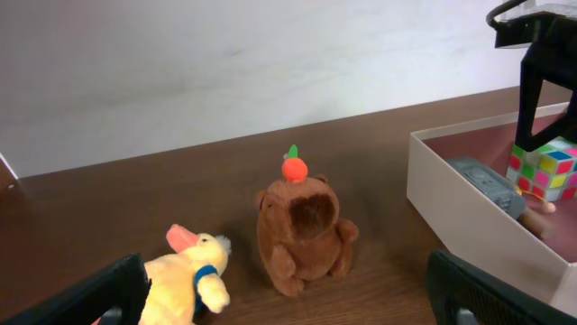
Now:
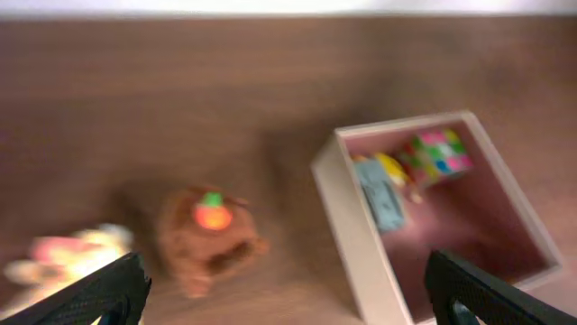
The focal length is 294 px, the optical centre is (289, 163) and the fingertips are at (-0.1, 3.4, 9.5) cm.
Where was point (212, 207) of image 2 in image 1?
[292, 158]
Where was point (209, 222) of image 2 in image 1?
[289, 170]
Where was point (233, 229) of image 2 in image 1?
[309, 179]
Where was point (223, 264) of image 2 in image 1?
[307, 216]
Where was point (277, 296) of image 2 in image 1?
[384, 310]
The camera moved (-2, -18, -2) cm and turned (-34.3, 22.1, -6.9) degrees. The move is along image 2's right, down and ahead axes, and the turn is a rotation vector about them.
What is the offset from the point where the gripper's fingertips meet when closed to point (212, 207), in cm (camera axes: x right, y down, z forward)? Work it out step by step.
Same point in image 1: (292, 158)
Lens distortion: small
With the camera's turn undone = (292, 158) rotated by (34.3, -22.1, 6.9) degrees = (170, -65)
Disparity in y = -65 - 207 = -272 px
Pixels from centre = -65 - 163 = -228 px
Depth = (focal length · move down - pixels from centre · move ahead) / disparity = (294 · (-18) - (-228) · (-2)) / (-272) = (-5292 - 456) / (-272) = -5748 / (-272) = 21.1 cm
Right of the camera = (x - centre x) · depth / focal length = (212 - 289) · 21.1 / 294 = -5.5 cm
Down from the camera = (y - centre y) · depth / focal length = (207 - 163) · 21.1 / 294 = 3.2 cm
Offset = (right, down, depth) - fingertips = (-5.5, 3.2, 21.1) - (-0.1, 3.4, 9.5) = (-5.4, -0.2, 11.6) cm
Would the fingertips close on that exact spot? no
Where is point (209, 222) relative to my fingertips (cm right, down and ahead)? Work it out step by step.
Same point in image 1: (289, 170)
Lens distortion: small
With the camera's turn undone = (289, 170) rotated by (34.3, -22.1, 6.9) degrees = (165, -47)
Disparity in y = -47 - 222 = -269 px
Pixels from centre = -47 - 163 = -210 px
Depth = (focal length · move down - pixels from centre · move ahead) / disparity = (294 · (-18) - (-210) · (-2)) / (-269) = (-5292 - 420) / (-269) = -5712 / (-269) = 21.2 cm
Right of the camera = (x - centre x) · depth / focal length = (209 - 289) · 21.2 / 294 = -5.8 cm
Down from the camera = (y - centre y) · depth / focal length = (222 - 163) · 21.2 / 294 = 4.3 cm
Offset = (right, down, depth) - fingertips = (-5.8, 4.3, 21.2) - (-0.1, 3.4, 9.5) = (-5.7, 0.9, 11.7) cm
Would the fingertips close on that exact spot? no
